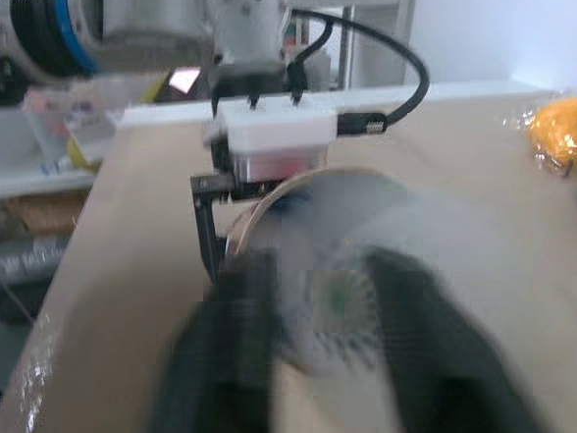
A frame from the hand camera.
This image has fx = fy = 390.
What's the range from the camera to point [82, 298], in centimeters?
It's 26.8 centimeters away.
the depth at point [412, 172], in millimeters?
Roughly 431 millimeters.
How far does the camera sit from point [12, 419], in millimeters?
The camera is 193 millimeters from point [12, 419].
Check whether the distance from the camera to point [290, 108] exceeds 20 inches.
no
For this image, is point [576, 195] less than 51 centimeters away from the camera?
yes
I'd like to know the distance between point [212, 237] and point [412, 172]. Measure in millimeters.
They're about 280 millimeters apart.
